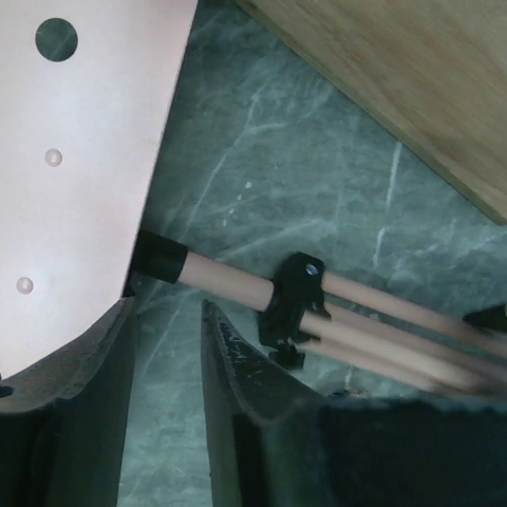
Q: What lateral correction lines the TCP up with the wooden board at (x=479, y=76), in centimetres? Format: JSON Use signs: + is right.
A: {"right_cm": 20.5}
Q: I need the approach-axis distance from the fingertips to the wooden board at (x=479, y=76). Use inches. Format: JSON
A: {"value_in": 8.4}
